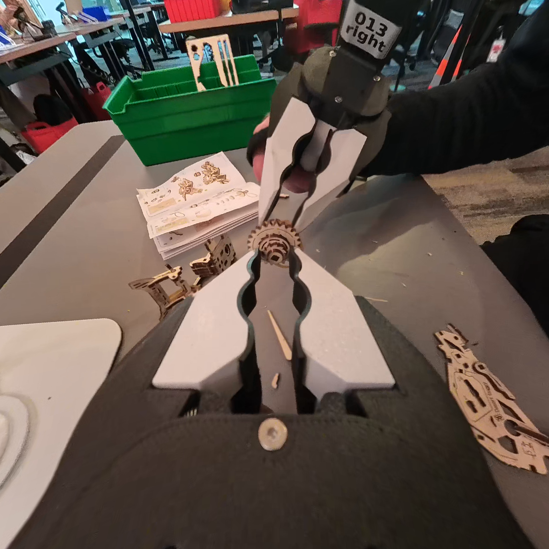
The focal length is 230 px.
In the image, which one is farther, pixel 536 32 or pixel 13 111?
pixel 13 111

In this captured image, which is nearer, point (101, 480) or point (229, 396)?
point (101, 480)

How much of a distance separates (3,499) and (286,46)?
2456mm

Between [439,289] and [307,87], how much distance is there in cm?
21.9

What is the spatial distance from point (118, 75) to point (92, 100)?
0.98 meters

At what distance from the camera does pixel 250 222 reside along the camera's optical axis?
1.047 ft

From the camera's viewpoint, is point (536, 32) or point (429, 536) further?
point (536, 32)

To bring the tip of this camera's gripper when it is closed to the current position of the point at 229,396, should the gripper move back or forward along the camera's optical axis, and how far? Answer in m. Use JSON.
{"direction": "back", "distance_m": 0.079}

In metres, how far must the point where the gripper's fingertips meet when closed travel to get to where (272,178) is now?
0.06

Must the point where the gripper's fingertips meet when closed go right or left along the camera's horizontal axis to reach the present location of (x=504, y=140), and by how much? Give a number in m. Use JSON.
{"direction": "right", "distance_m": 0.285}

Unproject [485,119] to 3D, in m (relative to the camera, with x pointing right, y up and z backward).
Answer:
(0.250, 0.184, -0.273)

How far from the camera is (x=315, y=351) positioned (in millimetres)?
71

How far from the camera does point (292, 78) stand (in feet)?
0.59

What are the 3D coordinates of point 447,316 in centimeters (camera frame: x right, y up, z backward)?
(16.1, -3.9, -21.4)

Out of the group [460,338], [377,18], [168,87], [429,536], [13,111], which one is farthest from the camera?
[13,111]

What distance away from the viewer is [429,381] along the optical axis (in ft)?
0.21

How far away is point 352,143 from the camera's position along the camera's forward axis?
0.584ft

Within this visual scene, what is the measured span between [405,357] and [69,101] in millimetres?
3577

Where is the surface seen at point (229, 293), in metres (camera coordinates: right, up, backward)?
(-0.019, -0.008, -0.096)

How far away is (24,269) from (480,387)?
0.51m

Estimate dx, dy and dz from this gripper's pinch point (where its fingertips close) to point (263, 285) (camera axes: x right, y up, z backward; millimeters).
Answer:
(-13, -28, -102)

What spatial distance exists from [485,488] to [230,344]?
6.5cm

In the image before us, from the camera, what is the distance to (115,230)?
33.6 cm

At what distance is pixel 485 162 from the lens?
0.31 m

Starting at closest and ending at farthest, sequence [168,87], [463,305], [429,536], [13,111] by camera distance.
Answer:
[429,536], [463,305], [168,87], [13,111]

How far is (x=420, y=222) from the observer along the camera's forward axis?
0.29 m

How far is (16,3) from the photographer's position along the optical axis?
2.01 metres
